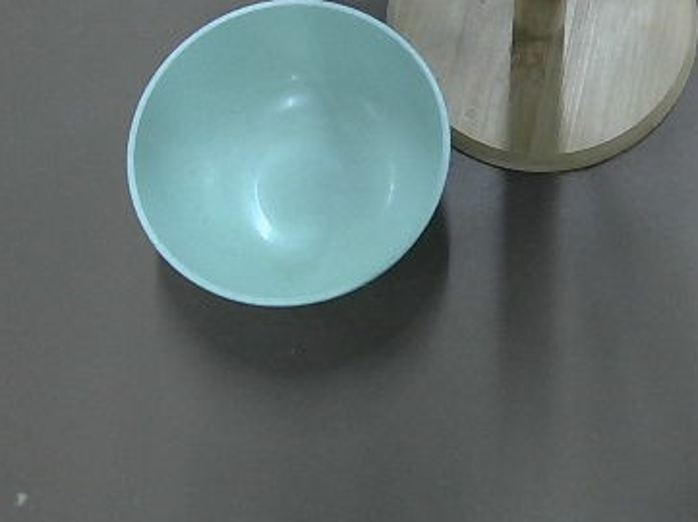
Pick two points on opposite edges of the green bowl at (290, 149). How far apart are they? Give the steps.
Actual size: about 13.5 cm
Edge pixels: (128, 168), (450, 138)
Size in pixels = sqrt((450 - 128)^2 + (168 - 138)^2) = 323 px
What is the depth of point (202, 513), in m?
0.395
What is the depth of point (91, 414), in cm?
40.7
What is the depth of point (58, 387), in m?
0.411
